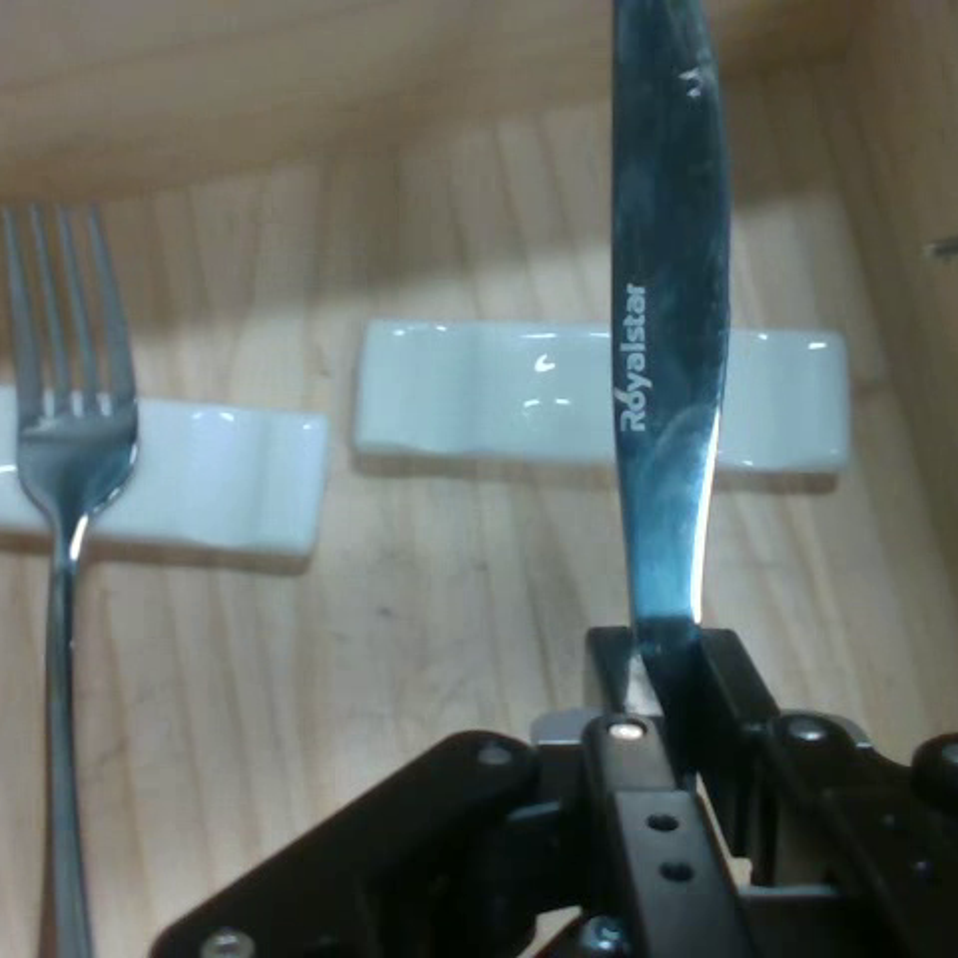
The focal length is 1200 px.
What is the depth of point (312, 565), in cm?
29.5
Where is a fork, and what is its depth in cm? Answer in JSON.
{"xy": [78, 434], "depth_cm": 30.1}
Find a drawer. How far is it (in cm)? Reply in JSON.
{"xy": [310, 168], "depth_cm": 31.8}
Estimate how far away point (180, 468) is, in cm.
29.9
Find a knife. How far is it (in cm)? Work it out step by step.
Location: (669, 294)
Edges: (612, 385), (720, 386)
Span in the image = √((720 - 612)² + (386 - 385)²) = 108 px
Physical span ≈ 1.6 cm
Depth = focal length · physical span / span in the image = 1200 · 1.6 / 108 = 17.8 cm
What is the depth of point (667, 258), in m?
0.176
